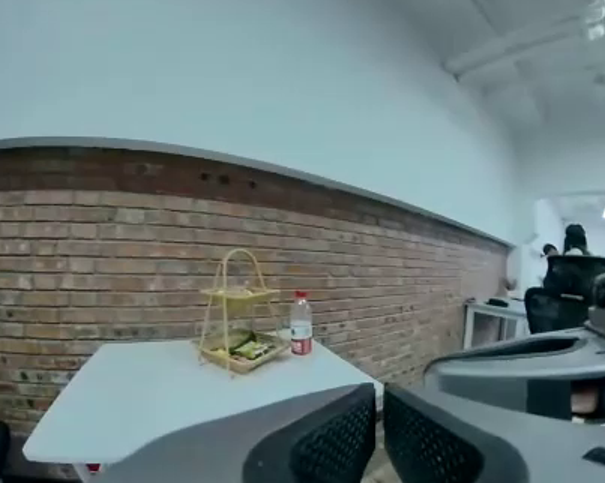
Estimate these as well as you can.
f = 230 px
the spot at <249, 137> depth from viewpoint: 0.88 metres.
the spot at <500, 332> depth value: 2.00 metres.
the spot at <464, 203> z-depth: 1.44 metres.
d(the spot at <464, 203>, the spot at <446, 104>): 0.81 metres.
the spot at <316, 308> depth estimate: 1.08 metres.
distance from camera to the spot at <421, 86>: 1.30 metres.
